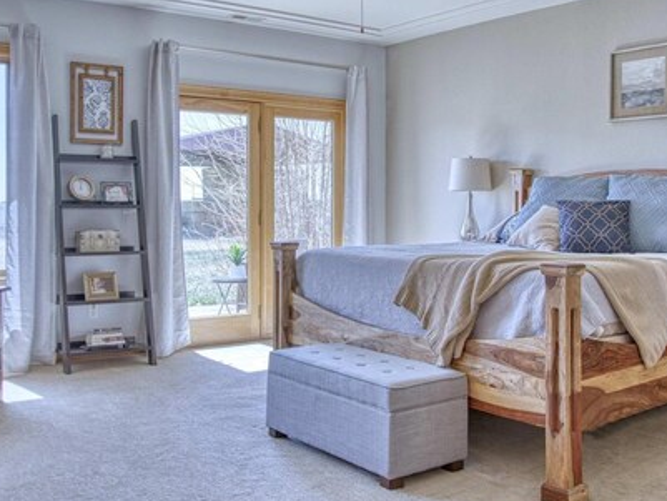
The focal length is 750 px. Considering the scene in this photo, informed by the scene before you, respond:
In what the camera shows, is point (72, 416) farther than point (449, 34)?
No

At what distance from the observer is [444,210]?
6367 mm

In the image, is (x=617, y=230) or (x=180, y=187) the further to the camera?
(x=180, y=187)

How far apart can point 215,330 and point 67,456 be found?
2.75 metres

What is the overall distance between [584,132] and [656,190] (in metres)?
0.95

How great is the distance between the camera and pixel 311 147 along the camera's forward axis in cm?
655

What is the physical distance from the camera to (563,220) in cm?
449

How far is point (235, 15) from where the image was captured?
18.8 feet

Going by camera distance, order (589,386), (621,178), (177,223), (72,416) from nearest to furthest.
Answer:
(589,386) → (72,416) → (621,178) → (177,223)

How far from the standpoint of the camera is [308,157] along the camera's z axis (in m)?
6.53

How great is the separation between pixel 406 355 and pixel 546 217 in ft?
5.71

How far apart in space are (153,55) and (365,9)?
163cm

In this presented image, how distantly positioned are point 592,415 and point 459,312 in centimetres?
66

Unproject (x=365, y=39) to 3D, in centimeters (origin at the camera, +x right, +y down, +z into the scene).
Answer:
(28, -190, 665)

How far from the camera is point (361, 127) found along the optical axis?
6.60 meters

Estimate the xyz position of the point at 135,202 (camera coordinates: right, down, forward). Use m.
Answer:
(-1.44, -0.35, 5.45)

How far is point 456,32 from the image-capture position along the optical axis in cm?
617

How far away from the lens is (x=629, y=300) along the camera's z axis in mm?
3086

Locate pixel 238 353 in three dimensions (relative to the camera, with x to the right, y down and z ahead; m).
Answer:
(-0.71, 0.78, 5.68)

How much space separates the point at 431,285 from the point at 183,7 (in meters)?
3.30

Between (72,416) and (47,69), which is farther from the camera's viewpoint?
(47,69)

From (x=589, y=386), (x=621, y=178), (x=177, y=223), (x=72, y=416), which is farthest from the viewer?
(x=177, y=223)

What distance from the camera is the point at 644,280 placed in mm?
3182
